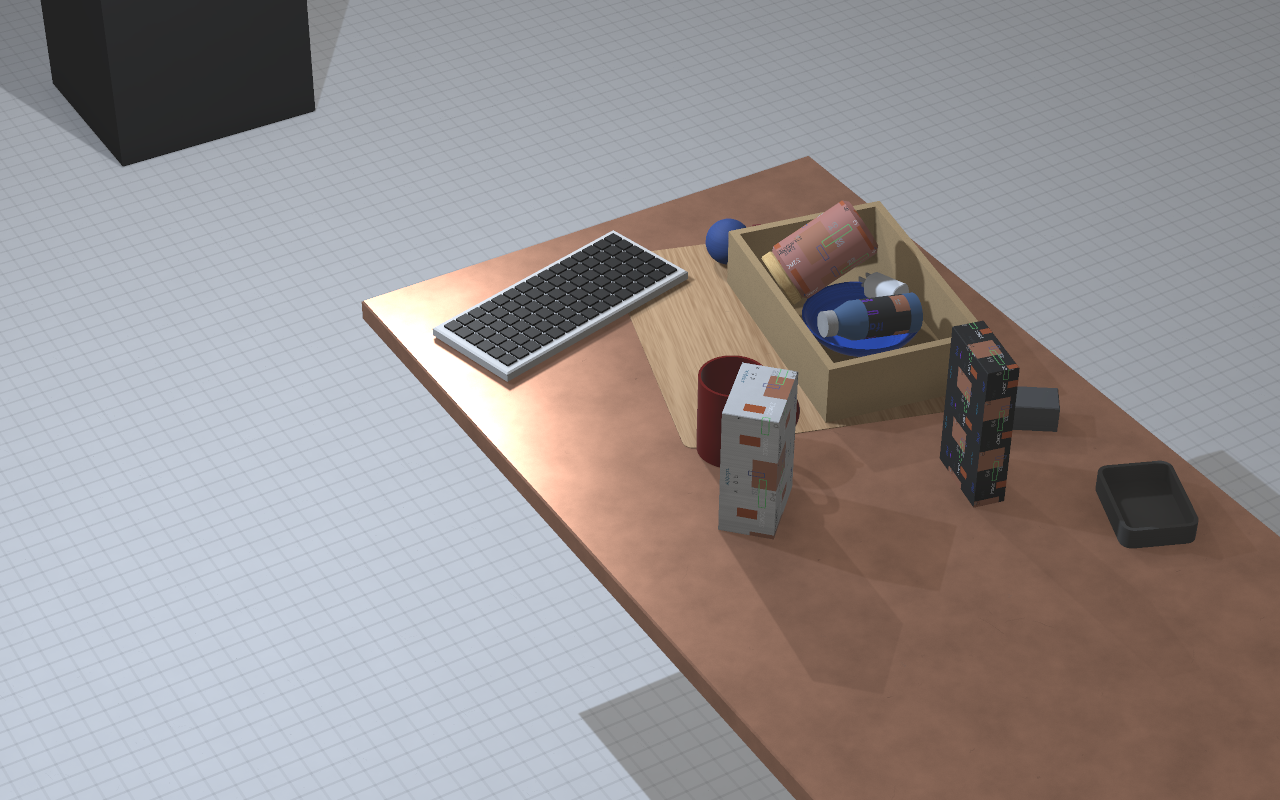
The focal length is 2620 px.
Q: Estimate, in the real 3D scene, the distance from the bottle at (873, 317) to the jar at (820, 252). (Unit: meters) Roughly is fine.
A: 0.1 metres.
Q: Can you tell how far the box at (757, 450) is from the camera? (Unit: meters) Roughly is fine.
A: 2.8 metres.
Q: Estimate depth: the spot at (278, 526). (Unit: meters) Roughly is fine.
A: 3.9 metres.
Q: Taking 7.3 metres as the threshold, is the jar at (820, 252) beyond it from the camera? (yes/no)
A: No.
Q: Please estimate how far the box at (757, 450) lies from the spot at (759, 524). (Unit: meters) Roughly is fine.
A: 0.1 metres.
